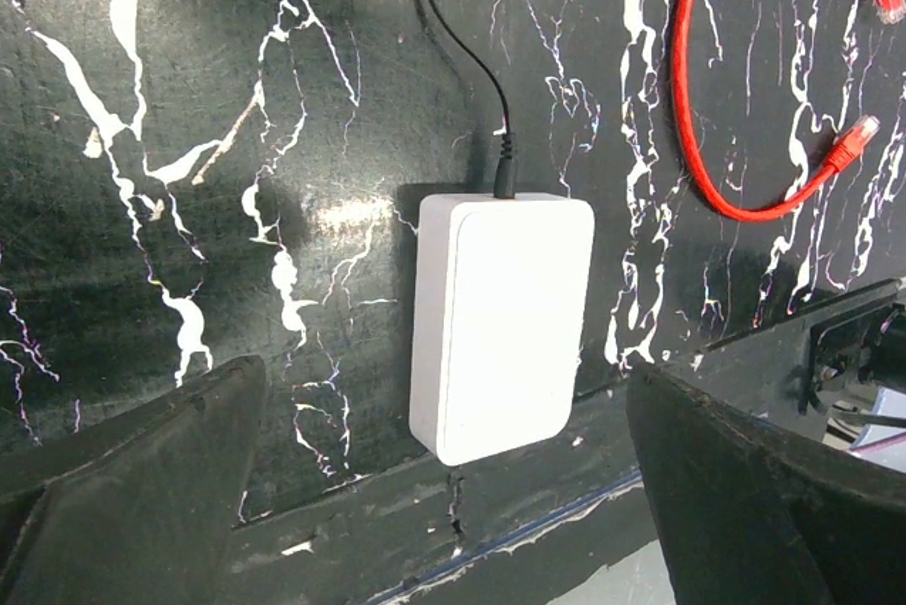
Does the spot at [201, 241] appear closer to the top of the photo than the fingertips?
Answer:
yes
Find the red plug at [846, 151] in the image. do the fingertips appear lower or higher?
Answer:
lower
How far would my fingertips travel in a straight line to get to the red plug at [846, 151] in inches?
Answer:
approx. 13.4 inches
